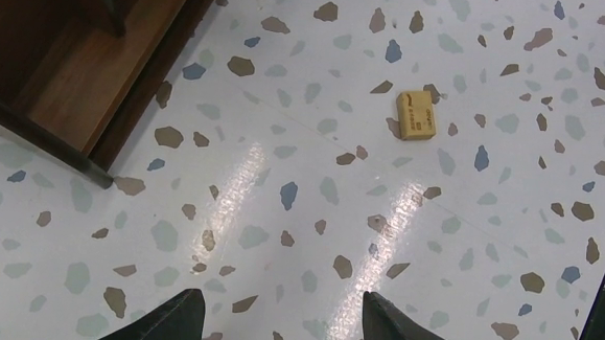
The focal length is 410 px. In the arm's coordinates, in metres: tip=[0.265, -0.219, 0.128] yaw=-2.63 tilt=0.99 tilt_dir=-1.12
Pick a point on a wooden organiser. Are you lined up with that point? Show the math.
Wooden organiser: pixel (71, 55)
Where the gripper would land if lowered straight down: (271, 297)
Offset right in the picture ≈ -0.115 m
Offset up in the picture ≈ 0.131 m
Picture right, in the arm's axes = (cos(yaw), sin(yaw)) = (cos(-2.63), sin(-2.63)) = (-0.872, -0.490)
Picture up, in the arm's axes = (-sin(yaw), cos(yaw)) = (0.490, -0.872)
Move = offset right × picture right + offset up × picture up = -0.115 × (-0.872, -0.490) + 0.131 × (0.490, -0.872) = (0.164, -0.058) m
Target = tip + move = (0.265, -0.219) + (0.164, -0.058) = (0.429, -0.277) m
Length of the move = √(0.164² + (-0.058)²) = 0.174 m
Lined up (within 0.02 m)? 0.174 ≥ 0.02, so no
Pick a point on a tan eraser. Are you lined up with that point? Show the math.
Tan eraser: pixel (415, 104)
Where the gripper would land if lowered straight down: (271, 297)
Offset right in the picture ≈ 0.098 m
Offset up in the picture ≈ 0.133 m
Picture right, in the arm's axes = (cos(yaw), sin(yaw)) = (cos(-2.63), sin(-2.63)) = (-0.872, -0.490)
Picture up, in the arm's axes = (-sin(yaw), cos(yaw)) = (0.490, -0.872)
Move = offset right × picture right + offset up × picture up = 0.098 × (-0.872, -0.490) + 0.133 × (0.490, -0.872) = (-0.020, -0.164) m
Target = tip + move = (0.265, -0.219) + (-0.020, -0.164) = (0.245, -0.383) m
Length of the move = √((-0.020)² + (-0.164)²) = 0.165 m
Lined up (within 0.02 m)? 0.165 ≥ 0.02, so no
